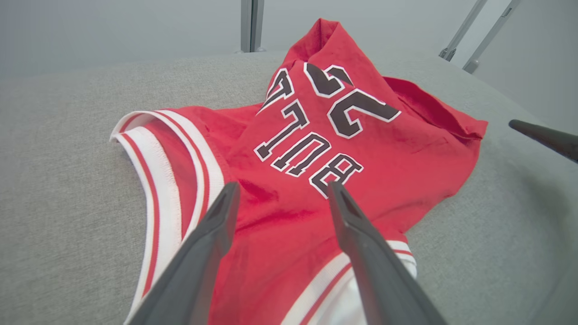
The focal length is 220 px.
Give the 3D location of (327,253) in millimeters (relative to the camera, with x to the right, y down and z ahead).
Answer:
(26, 65, 150)

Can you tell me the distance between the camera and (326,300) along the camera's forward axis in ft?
0.437

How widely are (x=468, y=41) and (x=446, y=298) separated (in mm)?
1318

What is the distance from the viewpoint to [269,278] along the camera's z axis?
13.9 centimetres

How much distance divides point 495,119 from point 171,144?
1.568ft

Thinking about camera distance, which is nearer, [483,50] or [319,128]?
[319,128]

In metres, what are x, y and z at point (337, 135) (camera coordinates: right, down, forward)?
(0.047, -0.020, 0.212)

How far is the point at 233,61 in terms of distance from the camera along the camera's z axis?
35.2 centimetres

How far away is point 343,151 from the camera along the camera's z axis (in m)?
0.209

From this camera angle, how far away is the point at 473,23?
3.273 feet

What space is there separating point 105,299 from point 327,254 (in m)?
0.137

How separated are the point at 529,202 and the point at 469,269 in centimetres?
14.8

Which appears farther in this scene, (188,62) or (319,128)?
(188,62)

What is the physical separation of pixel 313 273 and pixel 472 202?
0.196m

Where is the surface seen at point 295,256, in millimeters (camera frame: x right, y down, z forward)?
(5, 64, 145)

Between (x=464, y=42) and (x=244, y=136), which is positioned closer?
(x=244, y=136)

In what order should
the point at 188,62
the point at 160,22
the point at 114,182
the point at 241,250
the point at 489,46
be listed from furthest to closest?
the point at 489,46
the point at 160,22
the point at 188,62
the point at 114,182
the point at 241,250

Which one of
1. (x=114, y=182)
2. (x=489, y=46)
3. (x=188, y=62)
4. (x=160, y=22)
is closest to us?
(x=114, y=182)

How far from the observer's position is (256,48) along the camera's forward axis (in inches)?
26.81

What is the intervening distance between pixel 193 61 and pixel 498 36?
1285 millimetres

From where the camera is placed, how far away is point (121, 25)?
478 millimetres

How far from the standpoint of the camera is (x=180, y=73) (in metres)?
0.303

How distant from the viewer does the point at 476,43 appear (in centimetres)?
101.2
